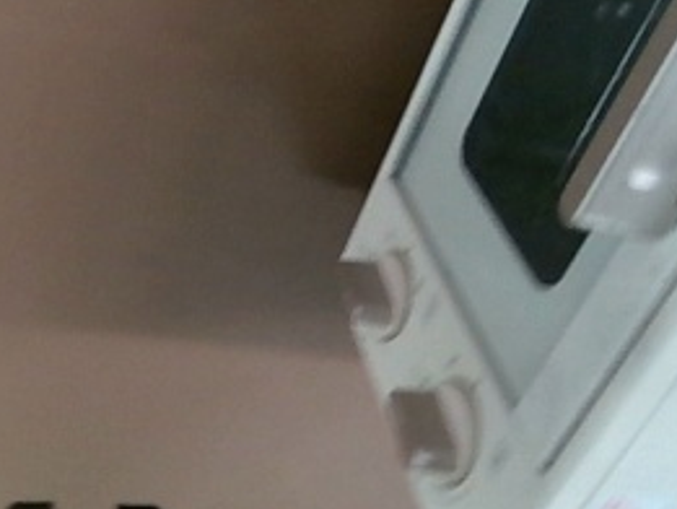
What's the depth to the spot at (504, 102)?
approx. 0.366 m
How far is the spot at (118, 131) from me, looking through this camera?
approx. 0.427 m
What is the range offset of the spot at (302, 331) behind the spot at (512, 115)?
approx. 0.172 m
Now determine: the spot at (364, 414) or the spot at (426, 248), which is farther from the camera?
the spot at (364, 414)
Would you say the spot at (76, 164) sits under 0.2 m away from the camera? (Y/N)
N
